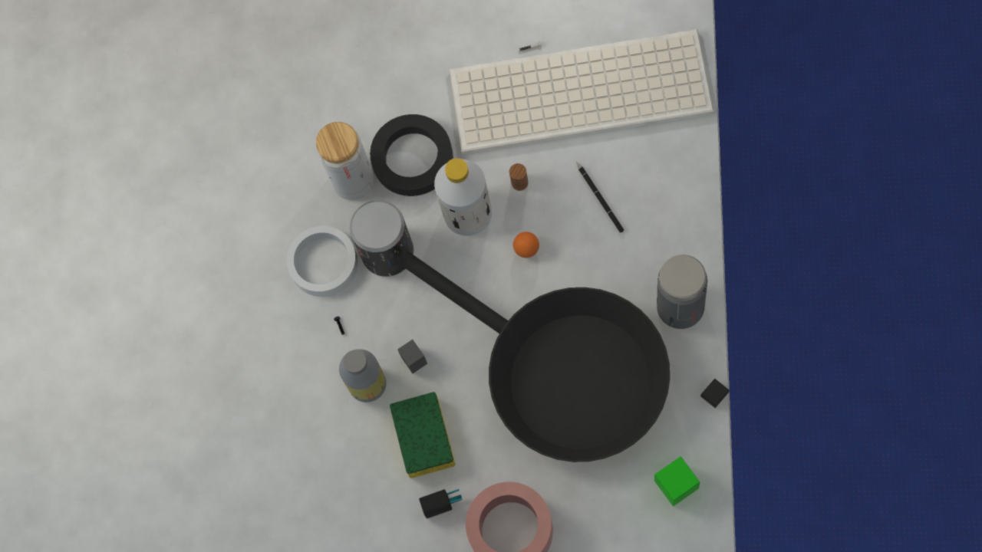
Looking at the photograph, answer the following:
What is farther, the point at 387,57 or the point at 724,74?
the point at 724,74

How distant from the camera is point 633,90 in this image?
8.093 ft

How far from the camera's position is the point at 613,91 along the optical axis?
246.9 centimetres

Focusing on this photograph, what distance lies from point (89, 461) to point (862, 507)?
144.7 centimetres

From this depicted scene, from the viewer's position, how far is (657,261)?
240.1cm

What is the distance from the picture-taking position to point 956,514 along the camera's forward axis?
123.25 inches

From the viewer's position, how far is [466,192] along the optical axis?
7.599ft

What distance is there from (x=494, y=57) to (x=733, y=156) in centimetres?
98.3

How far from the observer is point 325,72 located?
8.311ft

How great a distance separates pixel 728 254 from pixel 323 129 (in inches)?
47.14

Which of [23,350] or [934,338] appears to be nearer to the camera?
[23,350]

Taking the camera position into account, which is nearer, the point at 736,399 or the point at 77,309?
the point at 77,309

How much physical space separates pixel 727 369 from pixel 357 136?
586mm

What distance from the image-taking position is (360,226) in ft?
7.657

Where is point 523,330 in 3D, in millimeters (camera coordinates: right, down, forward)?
(44, 73, 2365)

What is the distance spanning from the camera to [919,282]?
10.739 ft

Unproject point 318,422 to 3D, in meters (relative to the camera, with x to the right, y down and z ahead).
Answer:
(-0.233, 0.197, 2.366)
